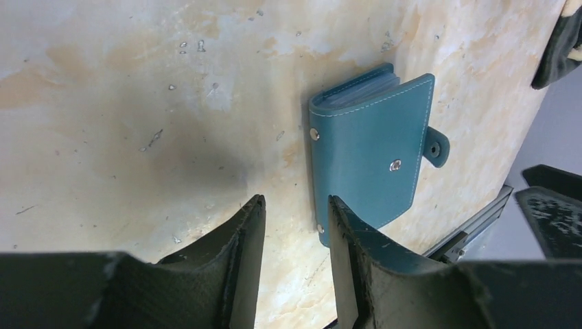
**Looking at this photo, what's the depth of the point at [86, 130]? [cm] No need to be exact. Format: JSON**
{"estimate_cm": 10}

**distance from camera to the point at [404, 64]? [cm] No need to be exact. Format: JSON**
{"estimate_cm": 20}

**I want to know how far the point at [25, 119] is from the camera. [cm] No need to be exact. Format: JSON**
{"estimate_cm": 9}

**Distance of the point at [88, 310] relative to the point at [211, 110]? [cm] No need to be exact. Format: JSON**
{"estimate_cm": 10}

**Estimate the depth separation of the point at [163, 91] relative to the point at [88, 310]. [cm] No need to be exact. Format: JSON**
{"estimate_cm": 8}

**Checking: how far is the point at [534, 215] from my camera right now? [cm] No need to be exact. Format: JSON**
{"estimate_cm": 16}

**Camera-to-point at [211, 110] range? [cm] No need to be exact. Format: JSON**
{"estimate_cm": 12}

